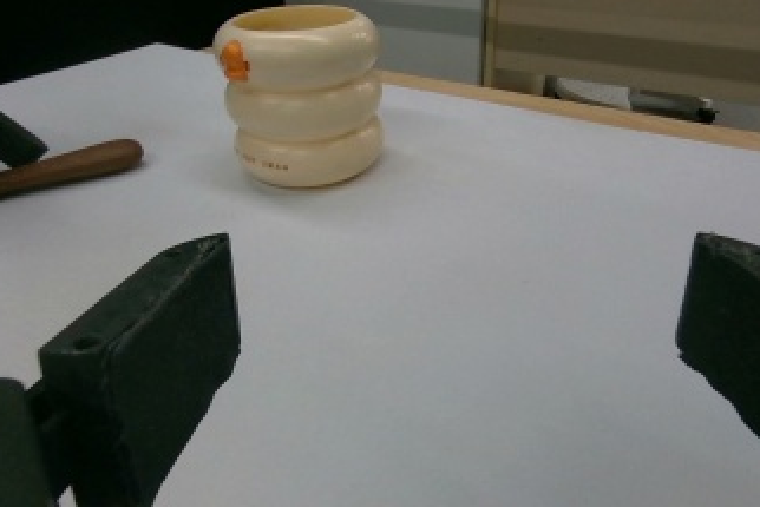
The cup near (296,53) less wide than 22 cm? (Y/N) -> Y
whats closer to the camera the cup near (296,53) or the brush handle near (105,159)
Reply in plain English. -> The cup is in front.
